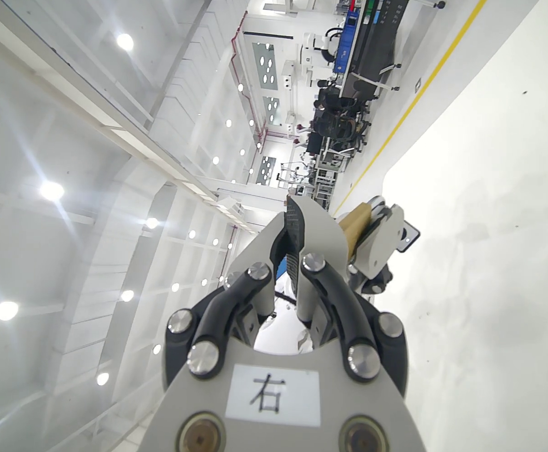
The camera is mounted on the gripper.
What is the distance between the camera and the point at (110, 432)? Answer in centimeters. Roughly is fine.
Approximately 390 centimeters.
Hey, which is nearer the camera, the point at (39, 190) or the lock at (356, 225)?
The lock at (356, 225).
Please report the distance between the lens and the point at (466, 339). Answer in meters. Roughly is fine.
Approximately 0.25 meters.
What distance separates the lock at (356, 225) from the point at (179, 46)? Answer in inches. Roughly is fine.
Approximately 193 inches.
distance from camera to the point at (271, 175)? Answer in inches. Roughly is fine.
Approximately 249 inches.
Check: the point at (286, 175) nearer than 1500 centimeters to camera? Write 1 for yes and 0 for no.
1
